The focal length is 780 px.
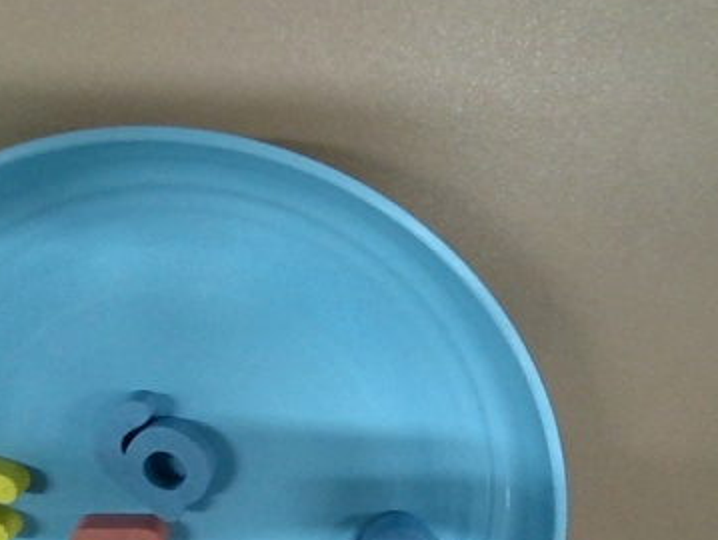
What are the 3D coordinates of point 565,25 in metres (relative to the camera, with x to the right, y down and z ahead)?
(0.050, -0.059, 0.193)

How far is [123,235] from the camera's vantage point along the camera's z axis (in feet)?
0.63

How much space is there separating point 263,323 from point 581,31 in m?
0.11

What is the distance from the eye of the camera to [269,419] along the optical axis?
0.673 ft

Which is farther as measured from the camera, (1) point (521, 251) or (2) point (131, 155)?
(1) point (521, 251)

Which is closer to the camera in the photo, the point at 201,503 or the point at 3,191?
the point at 3,191

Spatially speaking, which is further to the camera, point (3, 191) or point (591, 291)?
point (591, 291)

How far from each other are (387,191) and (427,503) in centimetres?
8.5

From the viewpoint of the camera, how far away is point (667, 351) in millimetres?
209

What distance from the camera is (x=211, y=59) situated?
0.19m

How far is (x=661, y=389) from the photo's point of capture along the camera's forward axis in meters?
0.21

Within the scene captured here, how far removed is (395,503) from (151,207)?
0.336 feet

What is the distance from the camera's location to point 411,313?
19.7 cm

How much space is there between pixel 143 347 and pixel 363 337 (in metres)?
0.06

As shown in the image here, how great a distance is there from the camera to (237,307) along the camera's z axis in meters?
0.20

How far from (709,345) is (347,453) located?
0.333ft

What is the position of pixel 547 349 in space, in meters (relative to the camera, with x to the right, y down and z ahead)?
(0.050, 0.021, 0.208)

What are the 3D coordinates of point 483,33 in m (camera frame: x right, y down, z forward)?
(0.030, -0.057, 0.193)

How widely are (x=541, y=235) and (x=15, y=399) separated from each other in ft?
0.48

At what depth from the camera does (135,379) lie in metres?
0.20

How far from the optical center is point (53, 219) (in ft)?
0.61
